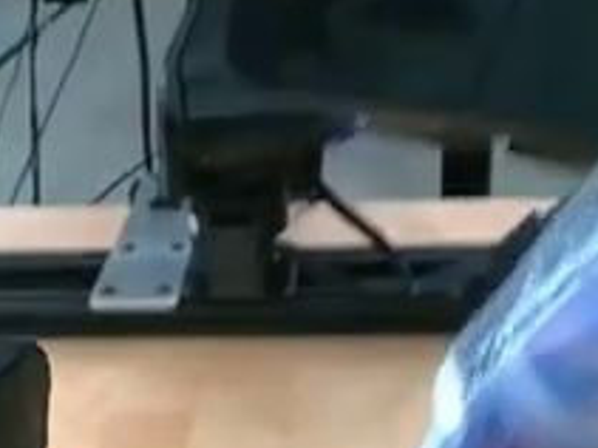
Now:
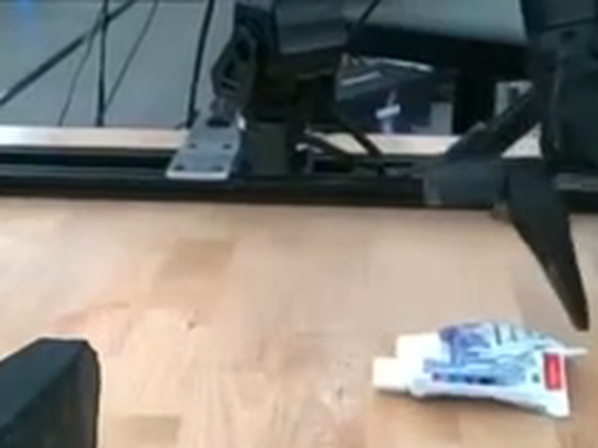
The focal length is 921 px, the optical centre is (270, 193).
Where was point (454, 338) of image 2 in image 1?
out of view
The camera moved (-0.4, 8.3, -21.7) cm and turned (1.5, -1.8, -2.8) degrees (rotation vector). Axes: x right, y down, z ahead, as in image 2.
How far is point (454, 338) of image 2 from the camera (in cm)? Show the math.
Same point in image 1: out of view, so can't triangulate
Estimated depth ~ 49.8 cm
